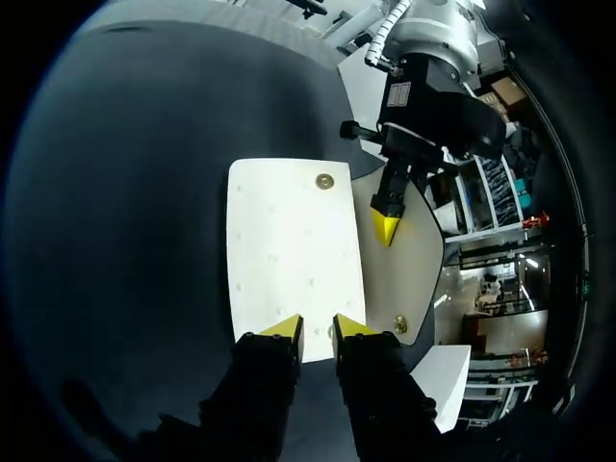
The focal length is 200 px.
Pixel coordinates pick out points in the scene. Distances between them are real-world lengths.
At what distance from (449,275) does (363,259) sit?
3773 mm

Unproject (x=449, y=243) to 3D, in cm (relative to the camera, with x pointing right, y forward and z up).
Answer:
(150.1, 200.1, -5.1)

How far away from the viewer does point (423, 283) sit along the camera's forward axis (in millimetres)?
160

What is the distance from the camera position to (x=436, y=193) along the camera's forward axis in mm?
2662

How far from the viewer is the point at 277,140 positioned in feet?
0.931

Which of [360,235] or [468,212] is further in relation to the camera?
[468,212]

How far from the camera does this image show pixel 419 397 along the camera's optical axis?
4.8 cm

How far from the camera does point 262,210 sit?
0.192 m

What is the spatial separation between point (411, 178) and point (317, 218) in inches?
4.02

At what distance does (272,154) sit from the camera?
0.898ft

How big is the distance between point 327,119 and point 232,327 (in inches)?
16.16

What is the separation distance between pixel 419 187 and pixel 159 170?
0.898 ft

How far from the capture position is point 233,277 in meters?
0.173

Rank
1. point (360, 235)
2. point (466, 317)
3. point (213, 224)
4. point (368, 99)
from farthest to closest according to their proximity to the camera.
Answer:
1. point (466, 317)
2. point (368, 99)
3. point (360, 235)
4. point (213, 224)

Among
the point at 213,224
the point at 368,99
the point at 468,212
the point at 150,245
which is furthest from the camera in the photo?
the point at 468,212

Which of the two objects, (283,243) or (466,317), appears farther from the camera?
(466,317)

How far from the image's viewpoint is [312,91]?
36.9cm

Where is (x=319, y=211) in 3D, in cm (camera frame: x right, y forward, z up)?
(0.0, 20.7, 2.8)

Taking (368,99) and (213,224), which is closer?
(213,224)

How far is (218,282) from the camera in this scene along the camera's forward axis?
7.73 inches

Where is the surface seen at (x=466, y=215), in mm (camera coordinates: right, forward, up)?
(1794, 1989, 285)

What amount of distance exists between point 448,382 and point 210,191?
0.604 meters

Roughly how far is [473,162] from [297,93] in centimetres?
282.5
